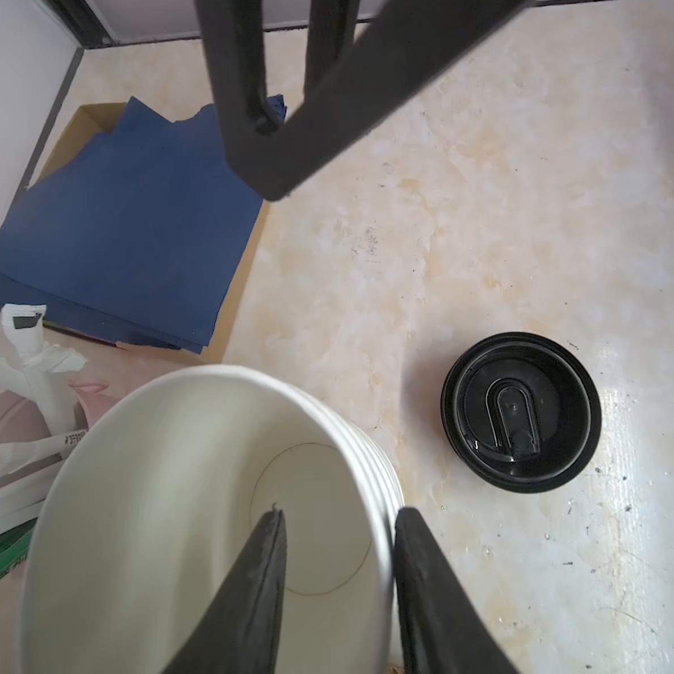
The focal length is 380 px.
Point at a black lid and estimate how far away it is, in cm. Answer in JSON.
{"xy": [518, 396], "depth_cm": 25.4}
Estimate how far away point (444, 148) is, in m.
0.364
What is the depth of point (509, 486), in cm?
23.3
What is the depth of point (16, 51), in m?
0.488
